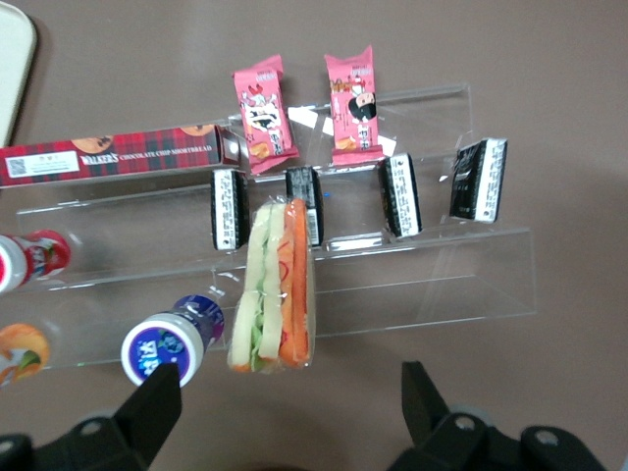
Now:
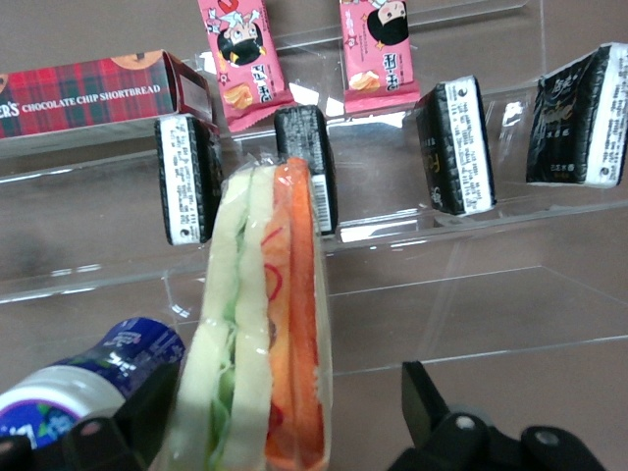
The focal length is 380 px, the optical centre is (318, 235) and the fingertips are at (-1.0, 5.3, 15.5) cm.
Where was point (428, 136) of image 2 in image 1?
[381, 187]
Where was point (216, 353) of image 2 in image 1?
[253, 305]
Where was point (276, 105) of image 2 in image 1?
[285, 156]
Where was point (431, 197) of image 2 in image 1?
[385, 224]
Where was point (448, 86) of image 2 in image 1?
[392, 159]
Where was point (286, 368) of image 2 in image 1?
[289, 314]
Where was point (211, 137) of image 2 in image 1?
[244, 182]
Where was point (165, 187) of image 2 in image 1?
[214, 213]
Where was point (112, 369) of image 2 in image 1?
[189, 318]
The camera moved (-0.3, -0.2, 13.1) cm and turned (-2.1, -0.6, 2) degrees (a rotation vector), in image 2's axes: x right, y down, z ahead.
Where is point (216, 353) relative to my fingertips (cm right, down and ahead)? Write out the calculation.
Same point in image 1: (253, 305)
Lens distortion: small
Without the rotation = (253, 305) rotated by (2.1, 0.6, -2) degrees = (260, 293)
Shift in y = 293 - 353 = -60 px
Pixels from centre = 293 - 235 = 58 px
Depth = (focal length * move down - pixels from centre * move ahead) / shift = (380 * (-0.2) - 58 * 13.1) / (-60) = (-76 - 759.8) / (-60) = -835.8 / (-60) = 13.9 cm
Right of the camera = (x - centre x) * depth / focal length = (216 - 318) * 13.9 / 380 = -3.7 cm
Down from the camera = (y - centre y) * depth / focal length = (353 - 235) * 13.9 / 380 = 4.3 cm
Offset = (right, down, depth) - fingertips = (-3.7, 4.3, 13.9) - (-1.0, 5.3, 15.5) = (-2.7, -1.0, -1.6) cm
Is that point where the fingertips would close? maybe
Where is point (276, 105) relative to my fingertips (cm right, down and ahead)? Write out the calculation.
Same point in image 1: (285, 156)
Lens distortion: small
Without the rotation = (285, 156) rotated by (2.1, 0.6, -2) degrees = (286, 143)
Shift in y = 143 - 105 = 38 px
Pixels from centre = 143 - 235 = -92 px
Depth = (focal length * move down - pixels from centre * move ahead) / shift = (380 * (-0.2) - (-92) * 13.1) / 38 = (-76 - (-1205.2)) / 38 = 1129.2 / 38 = 29.7 cm
Right of the camera = (x - centre x) * depth / focal length = (276 - 318) * 29.7 / 380 = -3.3 cm
Down from the camera = (y - centre y) * depth / focal length = (105 - 235) * 29.7 / 380 = -10.2 cm
Offset = (right, down, depth) - fingertips = (-3.3, -10.2, 29.7) - (-1.0, 5.3, 15.5) = (-2.3, -15.5, 14.2) cm
Is that point where the fingertips would close? no
